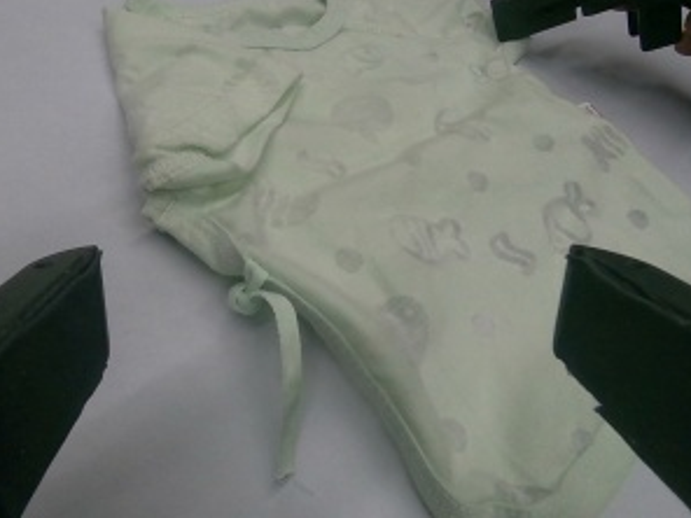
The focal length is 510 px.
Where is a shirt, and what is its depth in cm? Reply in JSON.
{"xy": [391, 169], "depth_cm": 18.1}
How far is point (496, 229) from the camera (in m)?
0.180
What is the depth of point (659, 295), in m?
0.072
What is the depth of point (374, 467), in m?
0.123
